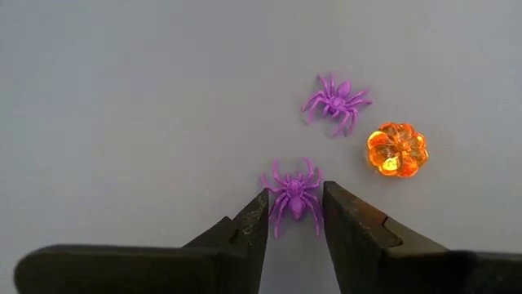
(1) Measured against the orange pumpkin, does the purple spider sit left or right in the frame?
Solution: left
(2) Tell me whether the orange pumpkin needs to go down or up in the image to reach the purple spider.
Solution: down
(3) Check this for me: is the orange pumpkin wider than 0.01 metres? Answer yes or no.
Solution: yes
